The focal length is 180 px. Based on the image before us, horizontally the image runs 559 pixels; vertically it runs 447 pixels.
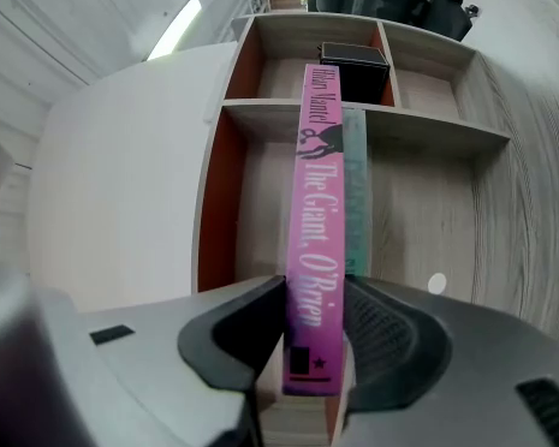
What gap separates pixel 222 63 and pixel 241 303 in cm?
59.4

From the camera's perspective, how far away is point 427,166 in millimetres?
281

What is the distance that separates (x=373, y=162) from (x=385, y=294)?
300 millimetres

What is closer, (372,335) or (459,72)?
(372,335)

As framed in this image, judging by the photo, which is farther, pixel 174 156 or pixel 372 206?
pixel 174 156

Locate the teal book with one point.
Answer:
(358,189)

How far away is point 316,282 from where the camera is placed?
0.106 m

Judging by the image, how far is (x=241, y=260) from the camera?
350mm

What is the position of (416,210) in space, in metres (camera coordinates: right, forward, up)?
(0.264, 0.292, 0.016)

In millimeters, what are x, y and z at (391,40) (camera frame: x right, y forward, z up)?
(220, 211, 375)

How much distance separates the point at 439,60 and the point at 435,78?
0.060 meters

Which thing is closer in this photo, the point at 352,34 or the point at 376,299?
the point at 376,299

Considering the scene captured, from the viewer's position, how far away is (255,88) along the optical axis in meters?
0.325

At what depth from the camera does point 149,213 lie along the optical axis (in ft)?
1.401

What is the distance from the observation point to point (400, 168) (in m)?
0.291

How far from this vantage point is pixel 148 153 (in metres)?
0.432

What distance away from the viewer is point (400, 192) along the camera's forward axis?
0.969ft

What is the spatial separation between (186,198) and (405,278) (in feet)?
1.605

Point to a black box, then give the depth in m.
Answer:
[352, 69], 0.191 m
